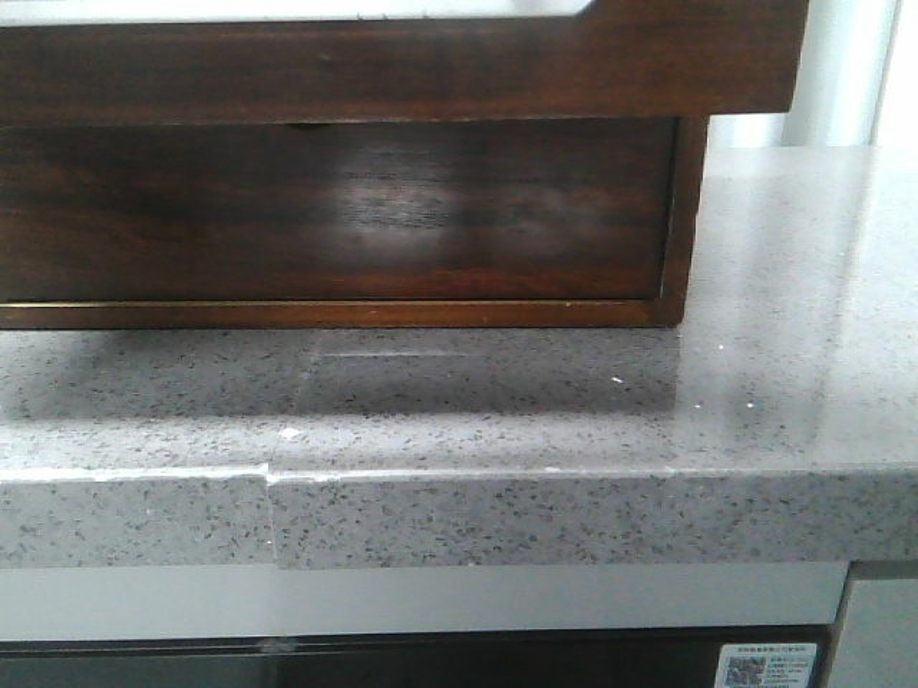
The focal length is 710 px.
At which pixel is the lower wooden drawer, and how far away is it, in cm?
(469, 211), 32.7 cm
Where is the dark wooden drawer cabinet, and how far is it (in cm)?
(142, 189), 32.2 cm
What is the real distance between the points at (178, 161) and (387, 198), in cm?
9.5
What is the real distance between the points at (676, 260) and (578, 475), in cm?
14.1
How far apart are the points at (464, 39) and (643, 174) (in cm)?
14.4
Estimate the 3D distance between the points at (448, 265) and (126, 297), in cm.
15.6
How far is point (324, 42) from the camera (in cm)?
20.0
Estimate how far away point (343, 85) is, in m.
0.205
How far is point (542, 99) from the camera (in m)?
0.208
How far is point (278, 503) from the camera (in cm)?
24.0
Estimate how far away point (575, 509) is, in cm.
24.2
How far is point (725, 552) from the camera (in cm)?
24.8
